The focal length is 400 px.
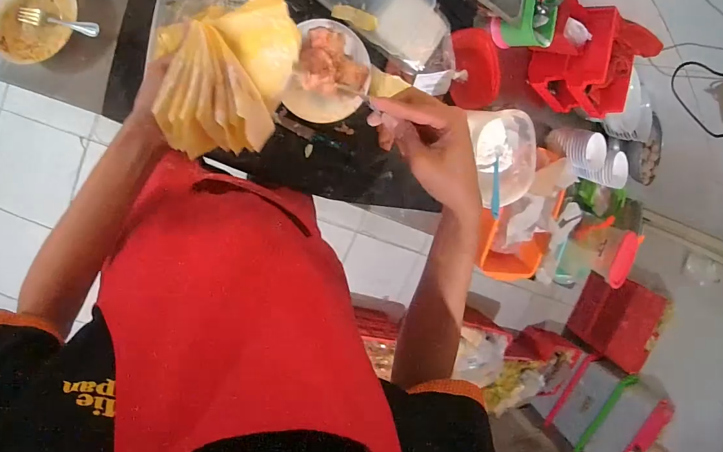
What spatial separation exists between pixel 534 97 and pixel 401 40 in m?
0.457

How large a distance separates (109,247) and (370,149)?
52.2cm

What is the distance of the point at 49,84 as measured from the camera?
18.69 inches

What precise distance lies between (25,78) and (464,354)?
6.840 feet

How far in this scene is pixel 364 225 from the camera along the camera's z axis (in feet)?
5.592

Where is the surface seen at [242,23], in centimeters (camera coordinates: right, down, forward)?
(-10.3, -18.9, 32.5)

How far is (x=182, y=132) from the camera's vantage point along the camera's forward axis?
321 mm

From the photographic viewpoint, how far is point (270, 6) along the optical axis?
0.331 metres

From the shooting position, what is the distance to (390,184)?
0.808m

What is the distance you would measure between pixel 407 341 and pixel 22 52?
71.4 cm

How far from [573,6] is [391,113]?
66.0 cm

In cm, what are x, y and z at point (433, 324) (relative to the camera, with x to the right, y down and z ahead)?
(9.2, 11.9, 47.5)

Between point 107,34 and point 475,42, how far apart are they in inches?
28.43

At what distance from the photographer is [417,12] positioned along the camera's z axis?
66.0 cm

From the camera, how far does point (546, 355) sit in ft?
8.834

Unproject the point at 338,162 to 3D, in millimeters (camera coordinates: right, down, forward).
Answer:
(-41, -117, 730)

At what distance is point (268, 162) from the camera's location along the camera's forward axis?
67.6 centimetres

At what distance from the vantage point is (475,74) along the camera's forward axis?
0.793 metres
